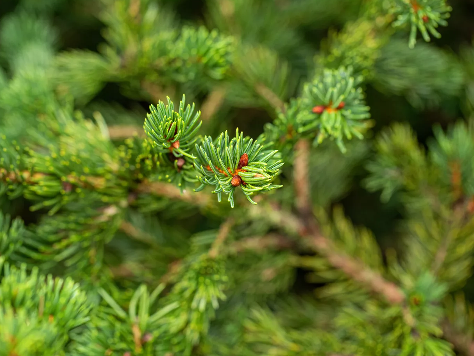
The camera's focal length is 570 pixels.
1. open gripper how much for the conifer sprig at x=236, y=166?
27 millimetres
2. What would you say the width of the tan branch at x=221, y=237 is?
5 millimetres
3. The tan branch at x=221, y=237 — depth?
260 millimetres
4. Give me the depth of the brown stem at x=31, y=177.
224 millimetres
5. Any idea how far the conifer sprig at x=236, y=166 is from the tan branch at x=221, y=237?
79 millimetres
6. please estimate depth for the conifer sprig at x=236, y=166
188 millimetres
